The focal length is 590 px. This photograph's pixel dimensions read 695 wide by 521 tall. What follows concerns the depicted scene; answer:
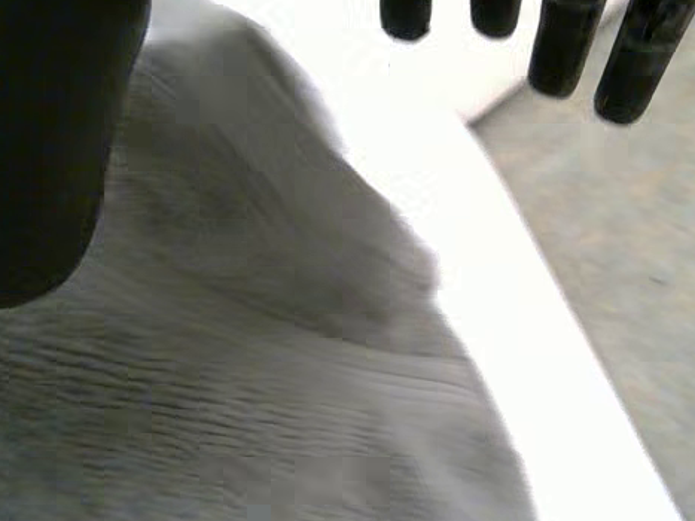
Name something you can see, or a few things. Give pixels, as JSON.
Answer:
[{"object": "towel", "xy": [213, 451]}]

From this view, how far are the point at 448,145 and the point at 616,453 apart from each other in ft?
1.288

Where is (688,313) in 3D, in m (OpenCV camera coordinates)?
(0.361, 0.056, 0.600)

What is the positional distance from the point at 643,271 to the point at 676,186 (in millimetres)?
107

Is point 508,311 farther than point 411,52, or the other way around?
point 411,52

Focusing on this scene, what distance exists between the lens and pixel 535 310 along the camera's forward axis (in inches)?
23.15

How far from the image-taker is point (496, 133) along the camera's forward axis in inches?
33.53

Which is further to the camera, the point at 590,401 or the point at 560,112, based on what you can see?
the point at 560,112

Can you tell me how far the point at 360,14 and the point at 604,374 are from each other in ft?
1.722

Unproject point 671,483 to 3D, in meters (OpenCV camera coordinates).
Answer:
(0.320, 0.220, 0.565)

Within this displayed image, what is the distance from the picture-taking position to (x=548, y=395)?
19.13 inches

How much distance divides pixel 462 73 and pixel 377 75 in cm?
18.0

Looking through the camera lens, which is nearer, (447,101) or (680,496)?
(680,496)

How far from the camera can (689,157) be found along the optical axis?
647mm

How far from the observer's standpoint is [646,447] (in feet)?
1.930

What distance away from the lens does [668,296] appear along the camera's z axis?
61.8 cm

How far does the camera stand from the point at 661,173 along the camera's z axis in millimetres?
664

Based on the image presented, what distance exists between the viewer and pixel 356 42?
68.1 cm
